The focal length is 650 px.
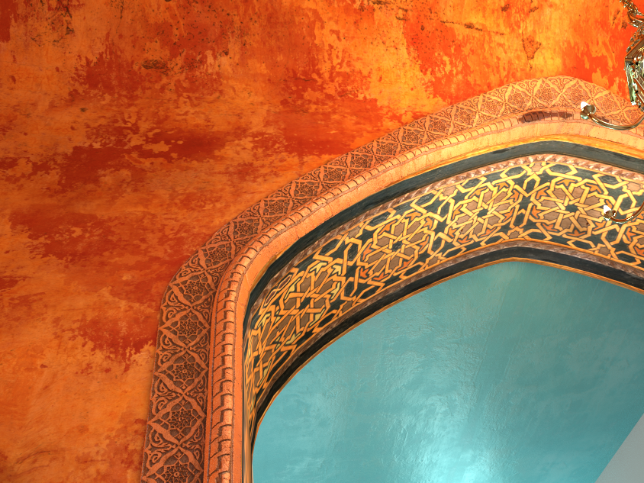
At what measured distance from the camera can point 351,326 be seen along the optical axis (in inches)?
163

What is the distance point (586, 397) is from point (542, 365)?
95cm

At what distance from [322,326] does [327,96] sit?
1.32 m

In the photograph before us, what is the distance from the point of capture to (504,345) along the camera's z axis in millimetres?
5517

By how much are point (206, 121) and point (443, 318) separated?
8.17ft

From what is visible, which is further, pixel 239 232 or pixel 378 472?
pixel 378 472

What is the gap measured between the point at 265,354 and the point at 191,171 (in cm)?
97

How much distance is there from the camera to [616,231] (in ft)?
13.9

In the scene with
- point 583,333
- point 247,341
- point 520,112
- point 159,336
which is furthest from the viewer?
point 583,333

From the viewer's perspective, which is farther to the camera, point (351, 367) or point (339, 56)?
point (351, 367)

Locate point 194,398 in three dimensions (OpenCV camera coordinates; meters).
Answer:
(-0.43, 0.56, 2.45)

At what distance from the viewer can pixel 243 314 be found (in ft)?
9.05

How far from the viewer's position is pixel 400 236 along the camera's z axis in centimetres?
388

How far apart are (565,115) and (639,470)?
16.5 ft

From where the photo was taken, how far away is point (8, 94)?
3706 millimetres

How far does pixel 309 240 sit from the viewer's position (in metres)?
3.28

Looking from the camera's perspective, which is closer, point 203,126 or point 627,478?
point 203,126

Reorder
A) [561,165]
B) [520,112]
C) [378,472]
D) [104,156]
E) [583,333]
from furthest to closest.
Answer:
[378,472], [583,333], [561,165], [520,112], [104,156]

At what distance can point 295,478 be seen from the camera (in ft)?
22.1

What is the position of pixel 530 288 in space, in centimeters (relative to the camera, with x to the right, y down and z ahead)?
(166, 37, 501)

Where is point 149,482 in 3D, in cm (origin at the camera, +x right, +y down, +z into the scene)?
(-53, 77, 222)

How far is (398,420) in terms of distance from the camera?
20.3 feet

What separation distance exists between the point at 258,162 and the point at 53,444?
1.65 m
